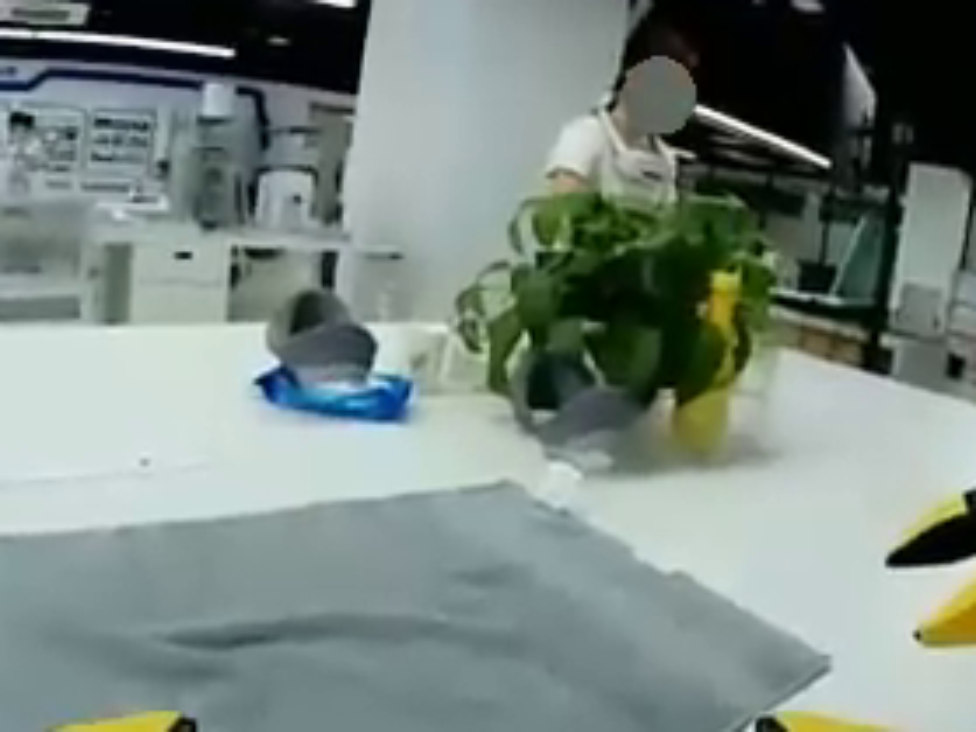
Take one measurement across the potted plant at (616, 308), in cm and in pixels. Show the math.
Real span ≈ 36.1 cm
Edge pixels: (469, 287), (760, 329)
Apparent span = √((760 − 469)² + (329 − 287)²) = 294 px
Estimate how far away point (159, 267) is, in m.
2.671
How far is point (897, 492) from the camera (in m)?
0.781
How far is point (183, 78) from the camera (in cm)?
585.4
